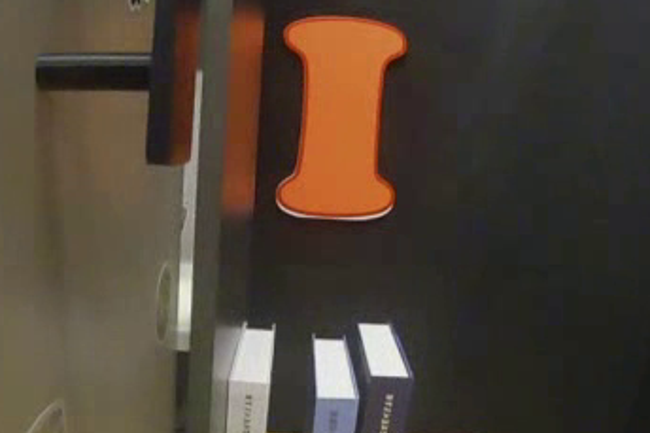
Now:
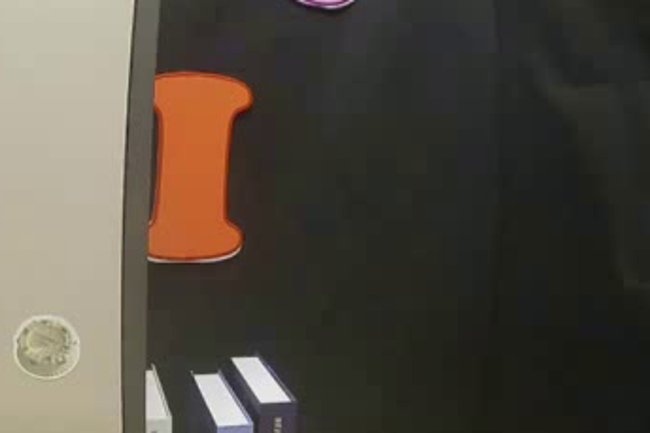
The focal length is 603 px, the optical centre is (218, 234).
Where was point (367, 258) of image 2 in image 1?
[531, 229]
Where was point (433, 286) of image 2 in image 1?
[600, 266]
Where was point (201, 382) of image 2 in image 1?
[319, 348]
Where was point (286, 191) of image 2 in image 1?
[445, 150]
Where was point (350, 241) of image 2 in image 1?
[513, 209]
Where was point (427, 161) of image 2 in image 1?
[601, 125]
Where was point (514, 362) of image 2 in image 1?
out of view
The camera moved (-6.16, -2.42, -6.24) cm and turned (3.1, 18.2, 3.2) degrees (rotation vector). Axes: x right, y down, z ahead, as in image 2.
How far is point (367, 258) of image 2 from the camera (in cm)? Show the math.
Match in image 1: (531, 229)
Lens distortion: too large to triangulate
Depth by eye: about 99.9 cm
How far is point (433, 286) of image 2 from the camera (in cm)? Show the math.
Match in image 1: (600, 266)
Lens distortion: too large to triangulate
Depth by eye: about 103.0 cm
